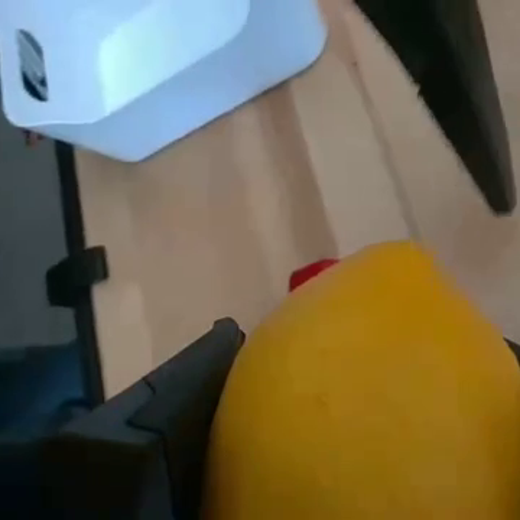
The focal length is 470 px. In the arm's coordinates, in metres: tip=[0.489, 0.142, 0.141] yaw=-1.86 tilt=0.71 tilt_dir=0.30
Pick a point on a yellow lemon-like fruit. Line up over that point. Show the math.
Yellow lemon-like fruit: at (373, 425)
Spot straight below the gripper: (366, 342)
Gap right in the picture ~ 0.017 m
Gap up in the picture ~ -0.013 m
Picture right, in the arm's axes = (cos(yaw), sin(yaw)) = (cos(-1.86), sin(-1.86)) = (-0.285, -0.958)
Picture up, in the arm's axes = (-sin(yaw), cos(yaw)) = (0.958, -0.285)
Move = gap right * picture right + gap up * picture up = 0.017 * (-0.285, -0.958) + (-0.013) * (0.958, -0.285) = (-0.017, -0.013) m
New position = tip + move = (0.489, 0.142) + (-0.017, -0.013) = (0.472, 0.129) m
Distance to move = sqrt((-0.017)**2 + (-0.013)**2) = 0.021 m
Lined up to begin with (within 0.02 m)? 0.021 >= 0.02, so no
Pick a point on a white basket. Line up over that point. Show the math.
White basket: at (139, 67)
Spot straight below the gripper: (366, 342)
Gap right in the picture ~ -0.222 m
Gap up in the picture ~ 0.214 m
Picture right, in the arm's axes = (cos(yaw), sin(yaw)) = (cos(-1.86), sin(-1.86)) = (-0.285, -0.958)
Picture up, in the arm's axes = (-sin(yaw), cos(yaw)) = (0.958, -0.285)
Move = gap right * picture right + gap up * picture up = -0.222 * (-0.285, -0.958) + 0.214 * (0.958, -0.285) = (0.268, 0.152) m
New position = tip + move = (0.489, 0.142) + (0.268, 0.152) = (0.757, 0.294) m
Distance to move = sqrt(0.268**2 + 0.152**2) = 0.308 m
Lined up to begin with (within 0.02 m)? 0.308 >= 0.02, so no
